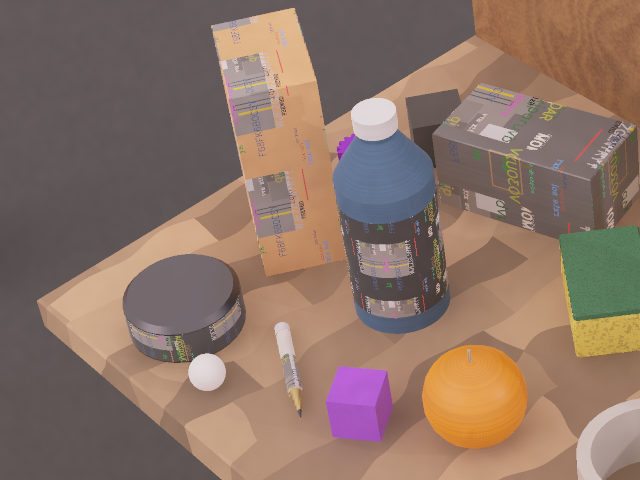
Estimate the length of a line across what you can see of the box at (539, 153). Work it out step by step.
True span ≈ 9.4 cm
Edge pixels: (519, 226), (553, 103)
Span in the image = sqrt((553 - 519)^2 + (226 - 103)^2) = 128 px
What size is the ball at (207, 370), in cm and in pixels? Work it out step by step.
True span ≈ 2.5 cm
Edge pixels: (207, 354), (207, 390)
Span in the image = 390 - 354 = 36 px
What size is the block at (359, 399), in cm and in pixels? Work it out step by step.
True span ≈ 4.6 cm
Edge pixels: (356, 438), (362, 368)
Span in the image = sqrt((362 - 356)^2 + (438 - 368)^2) = 70 px
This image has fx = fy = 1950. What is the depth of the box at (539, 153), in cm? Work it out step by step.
Depth = focal length * true span / span in the image = 1950 * 9.4 / 128 = 143.2 cm
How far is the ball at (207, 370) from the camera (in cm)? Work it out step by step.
Depth = focal length * true span / span in the image = 1950 * 2.5 / 36 = 135.4 cm
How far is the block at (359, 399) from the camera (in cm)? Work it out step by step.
Depth = focal length * true span / span in the image = 1950 * 4.6 / 70 = 128.1 cm
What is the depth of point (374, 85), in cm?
286.7
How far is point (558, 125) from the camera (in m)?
1.413
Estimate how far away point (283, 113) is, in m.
1.343
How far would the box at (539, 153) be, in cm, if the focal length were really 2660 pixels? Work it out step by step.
Depth = focal length * true span / span in the image = 2660 * 9.4 / 128 = 195.3 cm
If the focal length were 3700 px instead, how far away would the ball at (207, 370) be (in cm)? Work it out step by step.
Depth = focal length * true span / span in the image = 3700 * 2.5 / 36 = 256.9 cm
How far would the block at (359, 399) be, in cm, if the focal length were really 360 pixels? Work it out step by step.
Depth = focal length * true span / span in the image = 360 * 4.6 / 70 = 23.7 cm
